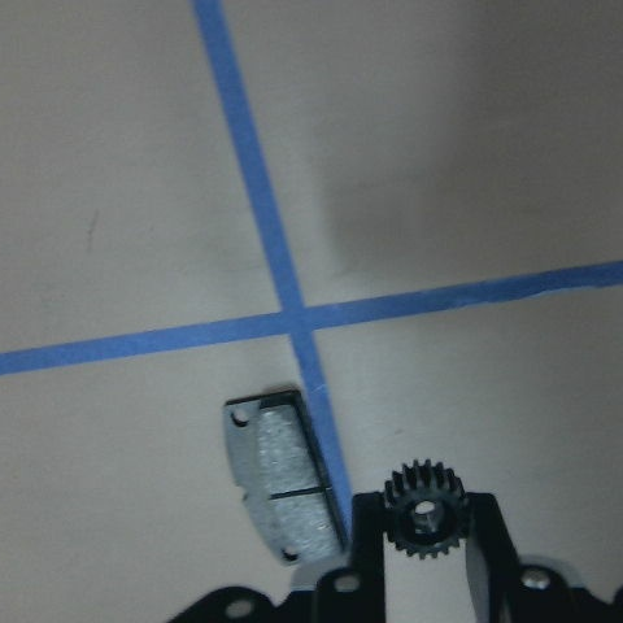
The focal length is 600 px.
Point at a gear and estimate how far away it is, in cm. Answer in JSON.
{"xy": [418, 515], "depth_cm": 15.4}
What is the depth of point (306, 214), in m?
0.23
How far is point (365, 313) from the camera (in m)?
0.24
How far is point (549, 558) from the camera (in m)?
0.28
